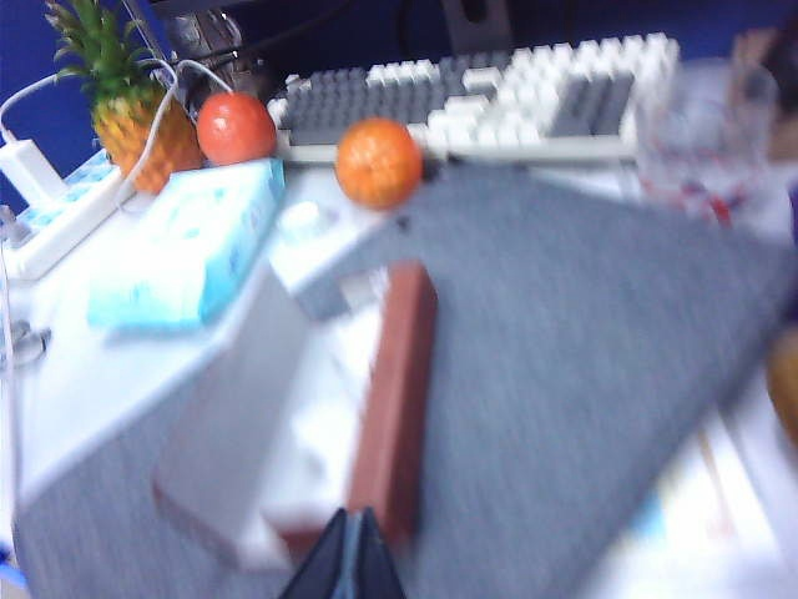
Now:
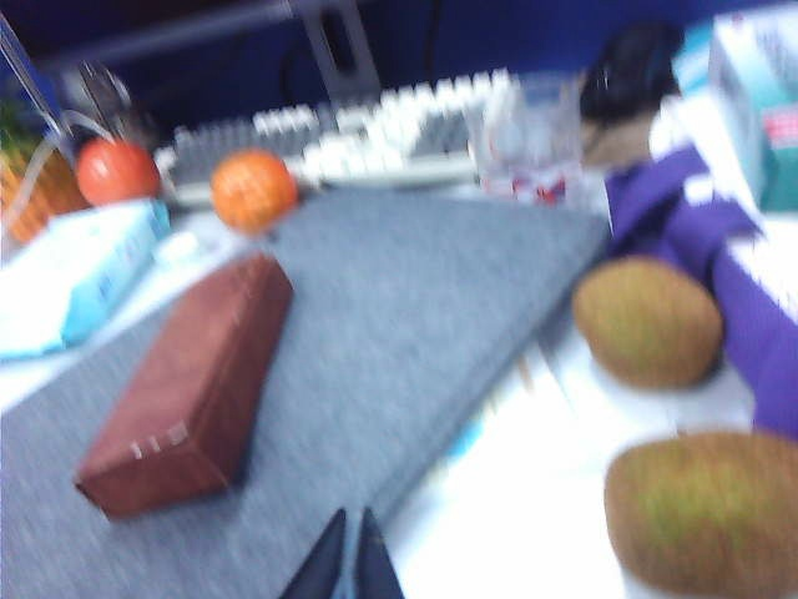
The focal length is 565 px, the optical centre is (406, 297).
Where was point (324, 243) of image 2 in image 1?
[464, 243]
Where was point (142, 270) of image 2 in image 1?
[264, 236]
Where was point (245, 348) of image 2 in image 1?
[407, 384]
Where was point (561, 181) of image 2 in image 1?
[739, 195]
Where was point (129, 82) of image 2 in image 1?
[241, 25]
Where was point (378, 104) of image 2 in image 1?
[510, 65]
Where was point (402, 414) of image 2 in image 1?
[578, 482]
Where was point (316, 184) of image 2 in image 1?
[441, 154]
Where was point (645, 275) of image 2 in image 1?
out of view
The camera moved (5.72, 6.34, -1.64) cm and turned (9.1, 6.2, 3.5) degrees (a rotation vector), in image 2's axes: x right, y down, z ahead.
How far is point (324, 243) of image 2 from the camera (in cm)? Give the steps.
In image 1: (464, 243)
Lens distortion: small
With the camera's turn undone = (464, 243) rotated by (-9.1, -6.2, -3.5) degrees = (402, 331)
Parallax in y = 331 - 243 = 88 px
Pixels from centre = 331 - 297 = 34 px
Depth = (focal length × move down - pixels from centre × move ahead) / parallax = (565 × 6.34 - 34 × (-1.64)) / 88 = (3582.1 - (-55.76)) / 88 = 3637.86 / 88 = 41.3 cm
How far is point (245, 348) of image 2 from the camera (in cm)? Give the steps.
In image 1: (407, 384)
Lens distortion: small
With the camera's turn undone = (407, 384) rotated by (-9.1, -6.2, -3.5) degrees = (353, 481)
Parallax in y = 481 - 348 = 133 px
Pixels from centre = 481 - 297 = 184 px
Depth = (focal length × move down - pixels from centre × move ahead) / parallax = (565 × 6.34 - 184 × (-1.64)) / 133 = (3582.1 - (-301.76)) / 133 = 3883.86 / 133 = 29.2 cm
